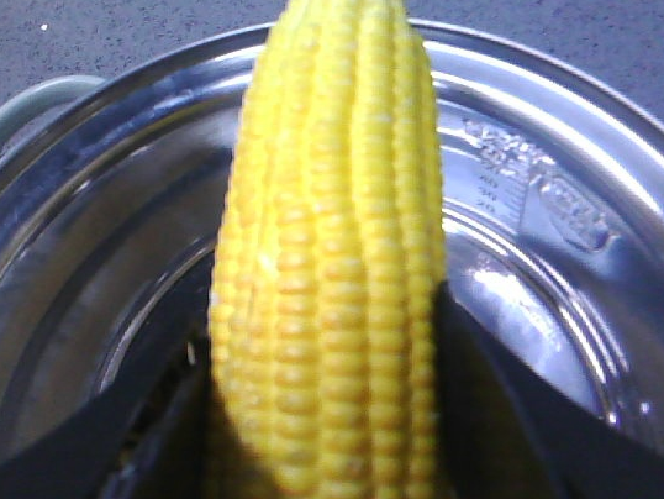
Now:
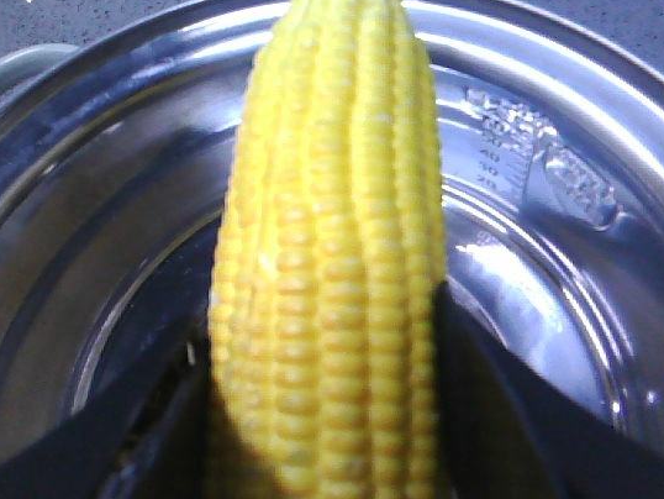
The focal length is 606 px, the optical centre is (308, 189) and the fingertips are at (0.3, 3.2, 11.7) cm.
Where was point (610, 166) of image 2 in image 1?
[600, 193]
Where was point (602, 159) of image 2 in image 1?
[593, 188]
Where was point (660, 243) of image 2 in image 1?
[651, 265]
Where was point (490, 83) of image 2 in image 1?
[488, 115]
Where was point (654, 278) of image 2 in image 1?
[646, 299]
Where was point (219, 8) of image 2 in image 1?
[233, 44]
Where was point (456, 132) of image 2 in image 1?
[456, 159]
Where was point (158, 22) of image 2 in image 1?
[178, 57]
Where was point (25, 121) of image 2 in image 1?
[54, 149]
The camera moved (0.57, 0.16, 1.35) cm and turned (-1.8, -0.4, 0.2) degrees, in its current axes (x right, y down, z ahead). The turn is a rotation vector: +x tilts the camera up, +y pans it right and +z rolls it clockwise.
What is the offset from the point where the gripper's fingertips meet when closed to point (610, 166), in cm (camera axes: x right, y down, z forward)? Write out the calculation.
In image 1: (600, 193)
Lens distortion: small
Without the rotation = (600, 193) rotated by (1.8, 0.4, -0.2) degrees = (605, 173)
Shift in y = 173 - 166 = 7 px, too small to triangulate
Depth by eye ~ 15.8 cm
Right of the camera = (x - centre x) * depth / focal length = (610 - 308) * 15.8 / 606 = 7.9 cm
Down from the camera = (y - centre y) * depth / focal length = (166 - 189) * 15.8 / 606 = -0.6 cm
From the fingertips = (right, down, depth) - fingertips = (7.9, -0.6, 15.8) - (0.3, 3.2, 11.7) = (7.6, -3.8, 4.1) cm
Between the fingers? no
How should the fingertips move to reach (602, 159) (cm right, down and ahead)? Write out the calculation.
In image 1: (593, 188)
Lens distortion: small
Without the rotation = (593, 188) rotated by (1.8, 0.4, -0.2) degrees = (598, 168)
Shift in y = 168 - 159 = 9 px, too small to triangulate
Depth by eye ~ 16.0 cm
Right of the camera = (x - centre x) * depth / focal length = (602 - 308) * 16.0 / 606 = 7.8 cm
Down from the camera = (y - centre y) * depth / focal length = (159 - 189) * 16.0 / 606 = -0.8 cm
From the fingertips = (right, down, depth) - fingertips = (7.8, -0.8, 16.0) - (0.3, 3.2, 11.7) = (7.5, -4.0, 4.3) cm
Between the fingers? no
